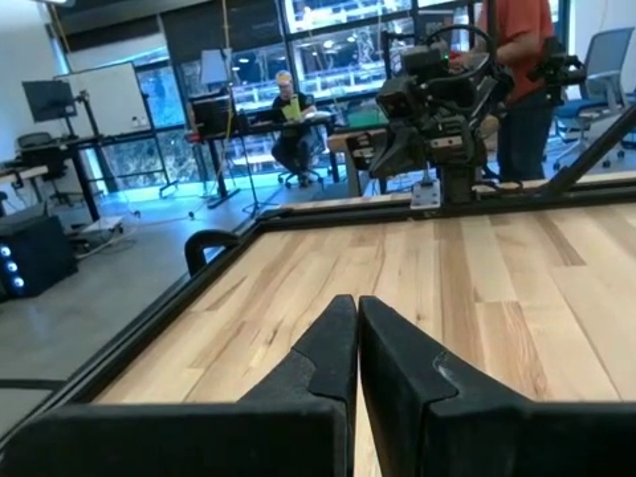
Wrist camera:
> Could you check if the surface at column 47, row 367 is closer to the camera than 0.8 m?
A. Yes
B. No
B. No
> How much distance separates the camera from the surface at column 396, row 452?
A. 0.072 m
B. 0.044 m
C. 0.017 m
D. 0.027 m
A. 0.072 m
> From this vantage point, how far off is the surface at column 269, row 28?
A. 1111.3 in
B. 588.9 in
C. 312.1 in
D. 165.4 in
D. 165.4 in
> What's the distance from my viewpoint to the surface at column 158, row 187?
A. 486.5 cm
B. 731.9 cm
A. 486.5 cm
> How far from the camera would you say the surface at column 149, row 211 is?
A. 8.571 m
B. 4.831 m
B. 4.831 m
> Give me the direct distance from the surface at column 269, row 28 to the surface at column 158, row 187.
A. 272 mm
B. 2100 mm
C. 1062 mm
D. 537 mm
B. 2100 mm
